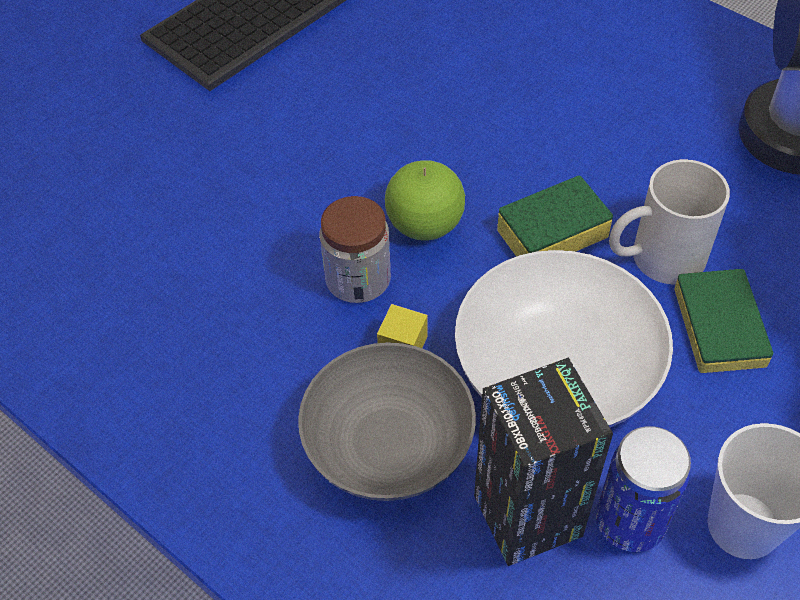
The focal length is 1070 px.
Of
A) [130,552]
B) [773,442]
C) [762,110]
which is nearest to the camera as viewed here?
[773,442]

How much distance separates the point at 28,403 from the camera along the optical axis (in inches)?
39.90

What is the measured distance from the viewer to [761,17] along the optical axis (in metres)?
2.660

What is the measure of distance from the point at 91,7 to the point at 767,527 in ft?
3.330

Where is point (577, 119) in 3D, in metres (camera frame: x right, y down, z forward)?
(0.203, -0.206, 1.218)

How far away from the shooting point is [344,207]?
1.022 m

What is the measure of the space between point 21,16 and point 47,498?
0.944 meters

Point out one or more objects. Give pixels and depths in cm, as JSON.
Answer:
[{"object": "jar", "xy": [355, 249], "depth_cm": 100.2}, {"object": "bowl", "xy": [564, 322], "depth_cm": 104.9}]

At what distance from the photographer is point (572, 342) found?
103.6cm

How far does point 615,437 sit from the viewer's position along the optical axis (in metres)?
0.979

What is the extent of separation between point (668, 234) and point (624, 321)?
3.67 inches

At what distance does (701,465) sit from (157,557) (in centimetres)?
118.0

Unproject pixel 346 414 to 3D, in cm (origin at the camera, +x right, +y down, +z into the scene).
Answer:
(-5.0, 10.6, 99.1)

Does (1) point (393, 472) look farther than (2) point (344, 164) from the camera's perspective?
No

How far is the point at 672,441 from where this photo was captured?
33.06 inches

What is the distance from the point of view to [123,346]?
1049mm

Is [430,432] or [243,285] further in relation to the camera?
[243,285]

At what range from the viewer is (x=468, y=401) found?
95.5cm
